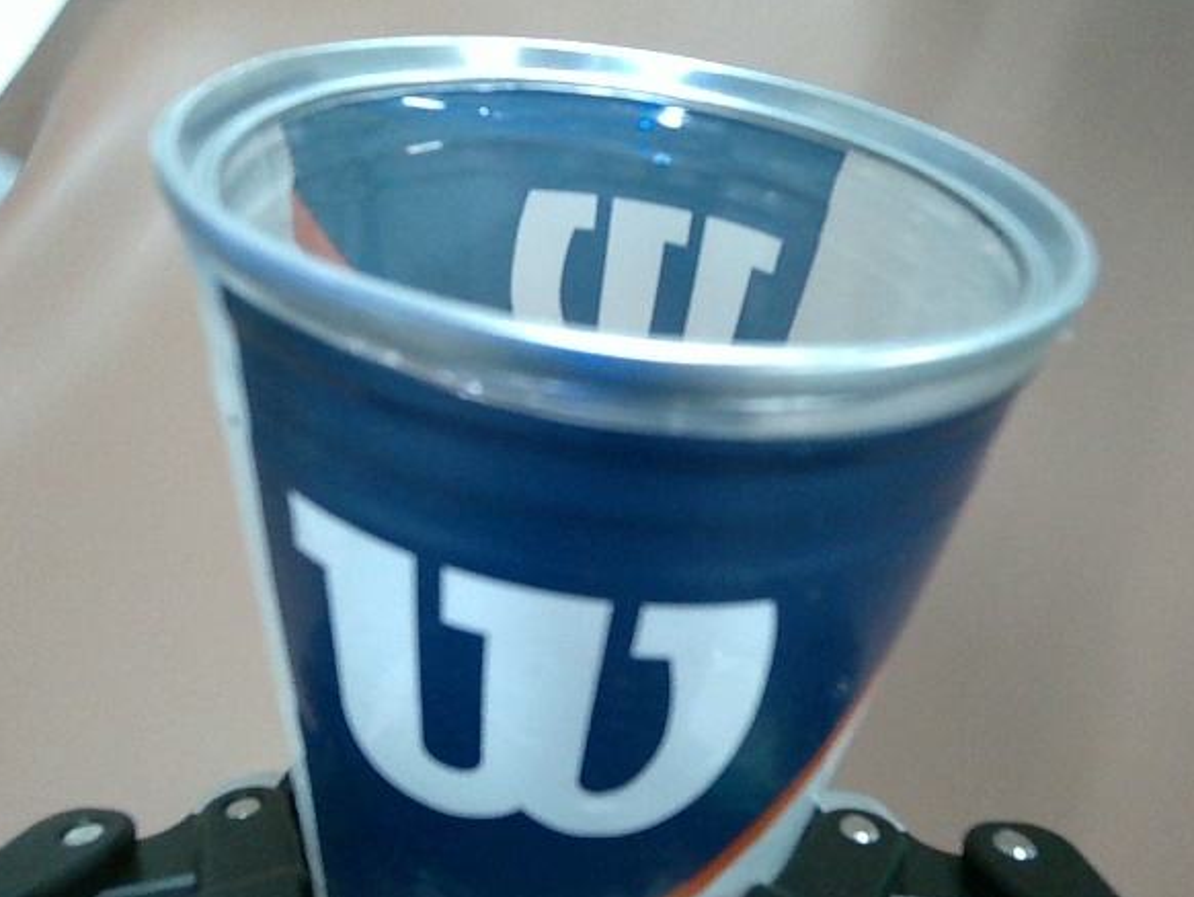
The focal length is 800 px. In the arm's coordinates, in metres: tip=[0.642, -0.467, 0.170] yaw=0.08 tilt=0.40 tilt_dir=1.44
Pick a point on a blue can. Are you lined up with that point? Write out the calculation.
Blue can: pixel (612, 555)
Where the gripper would land: (547, 761)
Gap right in the picture ≈ 0.003 m
Gap up in the picture ≈ 0.024 m
Picture right, in the arm's axes = (cos(yaw), sin(yaw)) = (cos(0.08), sin(0.08)) = (0.997, 0.080)
Picture up, in the arm's axes = (-sin(yaw), cos(yaw)) = (-0.080, 0.997)
Move = gap right · picture right + gap up · picture up = 0.003 · (0.997, 0.080) + 0.024 · (-0.080, 0.997) = (0.001, 0.024) m
Goal = tip + move = (0.642, -0.467) + (0.001, 0.024) = (0.643, -0.443) m
Distance to move = √(0.001² + 0.024²) = 0.024 m
Lined up (within 0.02 m)? 0.024 ≥ 0.02, so no
